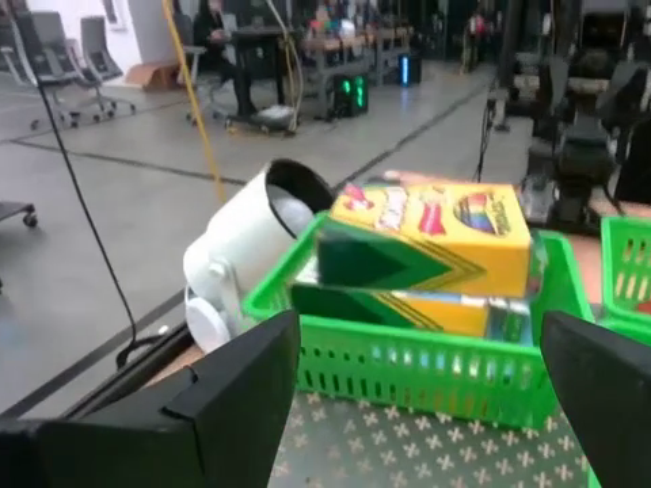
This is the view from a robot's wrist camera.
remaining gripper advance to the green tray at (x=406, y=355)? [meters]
0.064 metres from the fingertips.

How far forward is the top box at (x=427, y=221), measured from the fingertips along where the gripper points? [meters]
About 0.107 metres along the axis.

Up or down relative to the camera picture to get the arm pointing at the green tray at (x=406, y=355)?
In the picture, down.

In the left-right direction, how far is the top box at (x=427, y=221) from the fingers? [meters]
My estimate is 0.012 metres right.

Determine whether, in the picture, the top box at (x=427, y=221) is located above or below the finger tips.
The top box at (x=427, y=221) appears above the finger tips in the picture.

